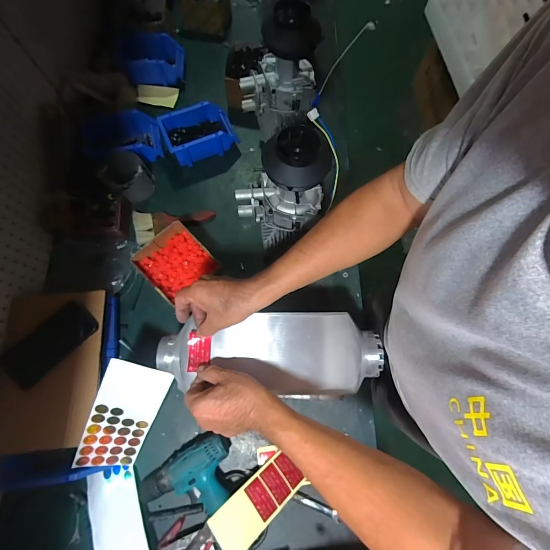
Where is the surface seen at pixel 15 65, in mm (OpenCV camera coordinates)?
(-560, -452, 659)

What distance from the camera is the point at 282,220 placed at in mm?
563

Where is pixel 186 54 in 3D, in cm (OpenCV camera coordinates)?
(-27.8, -69.7, 96.4)

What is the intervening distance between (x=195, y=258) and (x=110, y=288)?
0.208 m

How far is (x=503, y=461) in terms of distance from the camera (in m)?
0.193

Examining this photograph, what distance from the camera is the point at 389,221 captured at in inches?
15.23

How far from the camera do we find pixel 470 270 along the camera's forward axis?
0.747 ft

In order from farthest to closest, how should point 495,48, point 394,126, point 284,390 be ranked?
point 394,126 > point 495,48 > point 284,390

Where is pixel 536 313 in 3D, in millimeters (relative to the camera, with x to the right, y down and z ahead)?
(146, 22, 171)

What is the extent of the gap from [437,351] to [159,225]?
2.211ft

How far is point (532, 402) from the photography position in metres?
0.178

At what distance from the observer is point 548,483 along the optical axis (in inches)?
6.60

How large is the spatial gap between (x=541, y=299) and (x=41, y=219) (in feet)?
2.919

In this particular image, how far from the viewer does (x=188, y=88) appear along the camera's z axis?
930 mm

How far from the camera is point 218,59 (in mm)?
996

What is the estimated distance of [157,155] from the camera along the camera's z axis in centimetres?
80.8

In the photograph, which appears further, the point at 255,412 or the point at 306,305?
the point at 306,305

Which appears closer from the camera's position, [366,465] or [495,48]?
[366,465]

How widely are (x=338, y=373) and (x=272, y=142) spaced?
1.221 feet

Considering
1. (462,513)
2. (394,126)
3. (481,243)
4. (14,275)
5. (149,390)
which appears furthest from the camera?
(394,126)

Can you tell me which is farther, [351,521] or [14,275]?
[14,275]

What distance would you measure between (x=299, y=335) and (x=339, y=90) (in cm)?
91.8

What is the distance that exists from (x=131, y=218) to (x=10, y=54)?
0.405 meters
